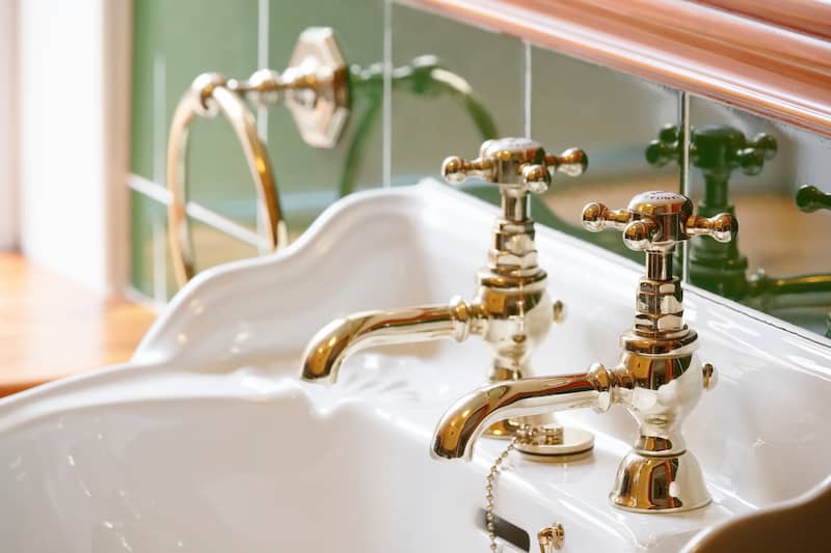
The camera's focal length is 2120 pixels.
By real-world size, the winner out of the hexagonal wall plate seen at (x=323, y=90) and the brass towel ring seen at (x=255, y=154) is the brass towel ring.
The breadth of the polished brass fitting seen at (x=637, y=369) is about 0.1 m.
Seen from the camera, the hexagonal wall plate seen at (x=323, y=90) lies at a depth of 1.4 m.
